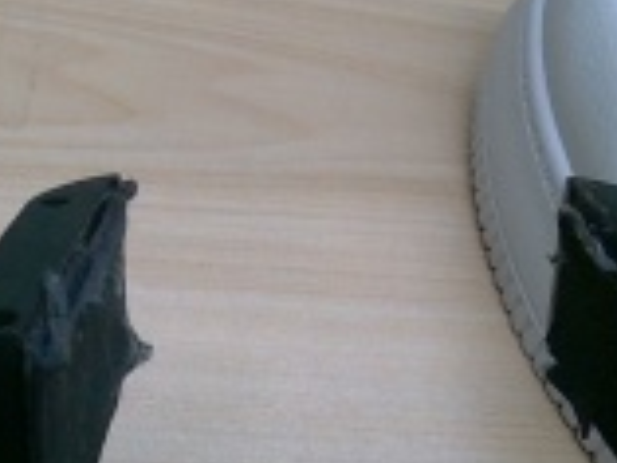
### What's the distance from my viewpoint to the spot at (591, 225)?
9.6 cm

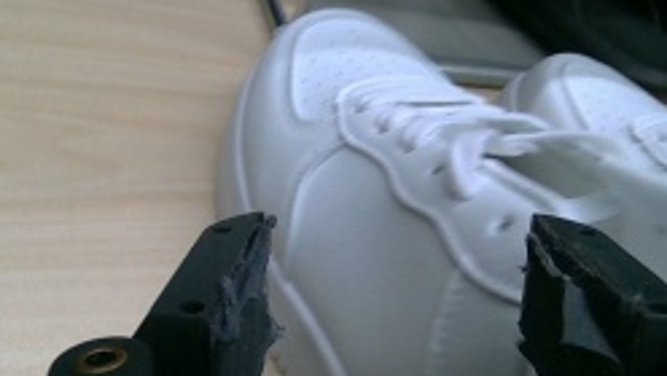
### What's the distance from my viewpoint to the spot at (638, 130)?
23.6 cm

